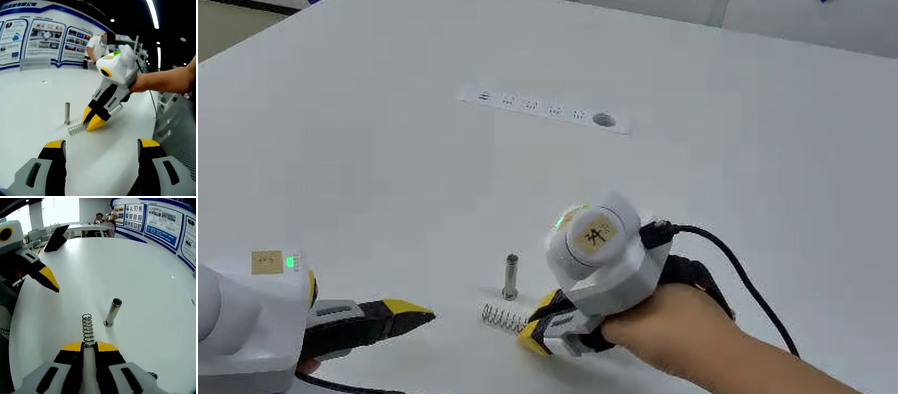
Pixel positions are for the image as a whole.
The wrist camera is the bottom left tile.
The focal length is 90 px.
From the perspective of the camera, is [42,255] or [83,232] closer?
[42,255]

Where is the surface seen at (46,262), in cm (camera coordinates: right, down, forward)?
(-19.2, -13.1, 27.9)

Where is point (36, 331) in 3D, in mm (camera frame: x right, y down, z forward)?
(-107, 63, 120)

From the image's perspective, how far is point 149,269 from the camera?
294mm

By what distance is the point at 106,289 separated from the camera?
0.656 feet

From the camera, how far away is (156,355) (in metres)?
0.11

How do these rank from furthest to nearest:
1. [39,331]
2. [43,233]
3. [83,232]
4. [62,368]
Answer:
[43,233] > [83,232] > [39,331] > [62,368]

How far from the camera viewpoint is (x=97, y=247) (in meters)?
0.39

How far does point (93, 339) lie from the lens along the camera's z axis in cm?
12.6

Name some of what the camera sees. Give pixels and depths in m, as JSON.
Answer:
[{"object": "small coil spring", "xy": [87, 329], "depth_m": 0.136}]

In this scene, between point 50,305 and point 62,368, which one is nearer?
point 62,368

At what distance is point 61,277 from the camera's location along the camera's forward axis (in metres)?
0.22

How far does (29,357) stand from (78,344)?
9.9cm

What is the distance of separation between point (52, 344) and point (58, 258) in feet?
1.00

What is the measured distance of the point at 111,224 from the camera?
172.0 cm

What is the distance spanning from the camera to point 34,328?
0.405ft

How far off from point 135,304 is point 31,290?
0.26 m

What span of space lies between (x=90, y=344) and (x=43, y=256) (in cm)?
41.4
